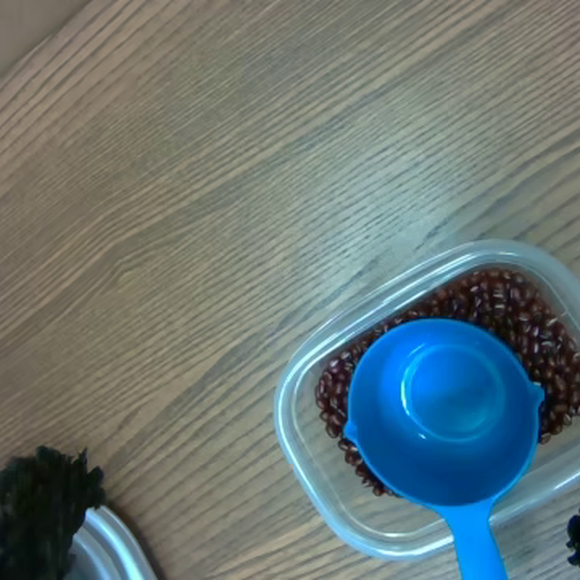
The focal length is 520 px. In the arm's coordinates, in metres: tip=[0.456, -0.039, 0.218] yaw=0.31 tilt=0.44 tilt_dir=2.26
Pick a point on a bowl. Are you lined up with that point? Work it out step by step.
Bowl: at (385, 526)
Going straight down, the gripper lands at: (399, 350)
Gap right in the image ≈ -0.005 m
Gap up in the image ≈ -0.088 m
Image right, in the arm's axes = (cos(yaw), sin(yaw)) = (cos(0.31), sin(0.31)) = (0.952, 0.305)
Image up, in the arm's axes = (-sin(yaw), cos(yaw)) = (-0.305, 0.952)
Move = gap right × image right + gap up × image up = -0.005 × (0.952, 0.305) + (-0.088) × (-0.305, 0.952) = (0.022, -0.085) m
New position = tip + move = (0.456, -0.039) + (0.022, -0.085) = (0.478, -0.124) m
Length of the move = √(0.022² + (-0.085)²) = 0.088 m
Lined up (within 0.02 m)? 0.088 ≥ 0.02, so no
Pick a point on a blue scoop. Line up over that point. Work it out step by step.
Blue scoop: at (443, 393)
Going straight down, the gripper lands at: (399, 350)
Gap right in the image ≈ 0.022 m
Gap up in the image ≈ -0.025 m
Image right, in the arm's axes = (cos(yaw), sin(yaw)) = (cos(0.31), sin(0.31)) = (0.952, 0.305)
Image up, in the arm's axes = (-sin(yaw), cos(yaw)) = (-0.305, 0.952)
Move = gap right × image right + gap up × image up = 0.022 × (0.952, 0.305) + (-0.025) × (-0.305, 0.952) = (0.029, -0.017) m
New position = tip + move = (0.456, -0.039) + (0.029, -0.017) = (0.485, -0.056) m
Length of the move = √(0.029² + (-0.017)²) = 0.034 m
Lined up before moving (within 0.02 m)? 0.034 ≥ 0.02, so no
